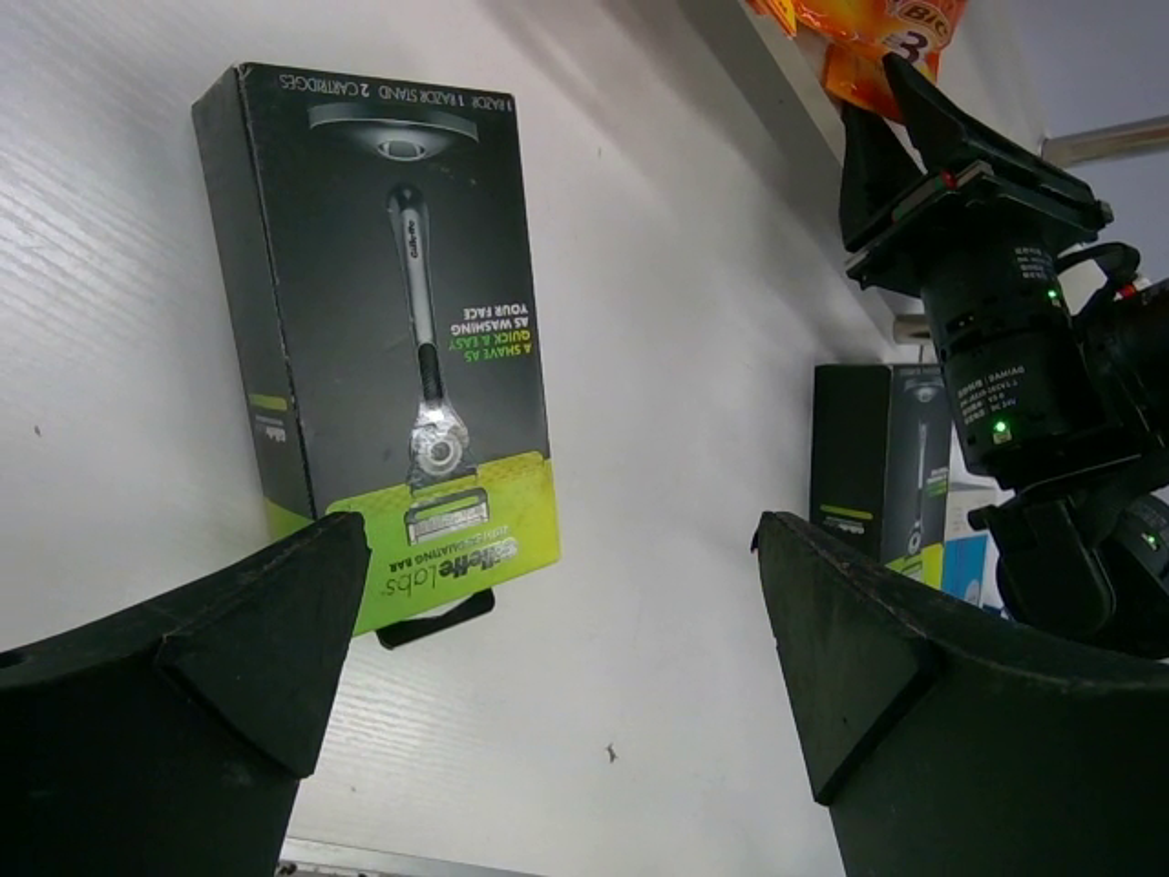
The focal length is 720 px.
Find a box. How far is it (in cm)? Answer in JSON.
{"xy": [368, 196], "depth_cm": 22.5}
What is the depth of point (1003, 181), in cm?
30.6
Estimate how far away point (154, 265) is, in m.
0.236
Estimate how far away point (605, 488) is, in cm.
37.8
